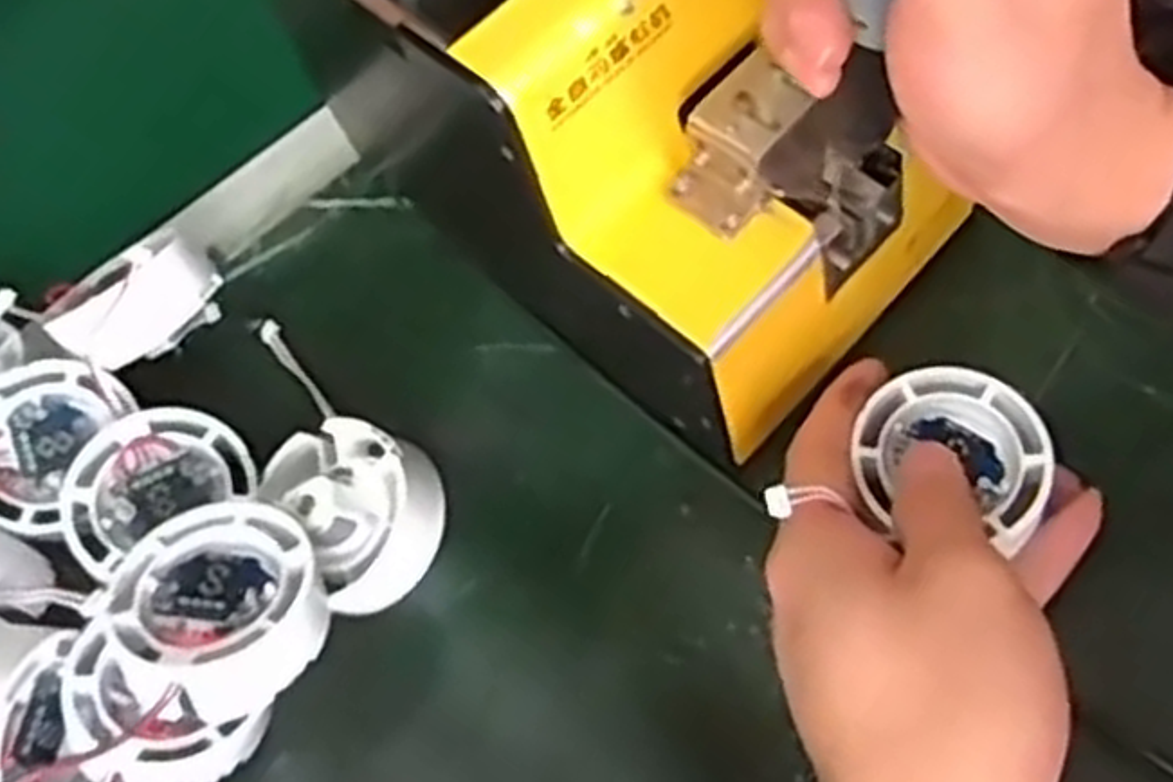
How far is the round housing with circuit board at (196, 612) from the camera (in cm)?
34.1
